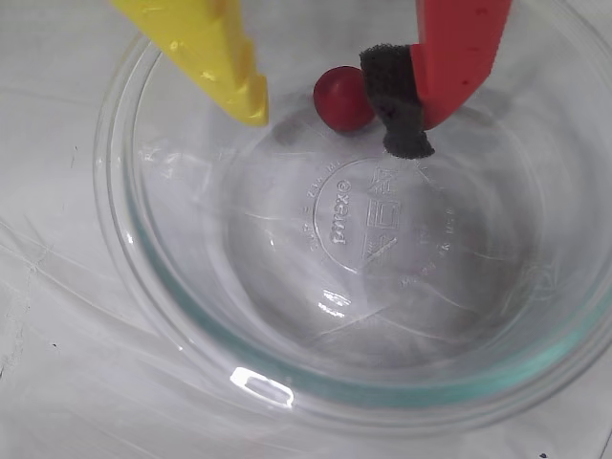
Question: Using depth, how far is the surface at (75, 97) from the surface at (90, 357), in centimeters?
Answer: 13.9 cm.

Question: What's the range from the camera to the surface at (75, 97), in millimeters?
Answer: 128 mm.

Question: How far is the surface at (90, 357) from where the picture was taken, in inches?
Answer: 4.7 in.

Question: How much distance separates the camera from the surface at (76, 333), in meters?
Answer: 0.120 m.

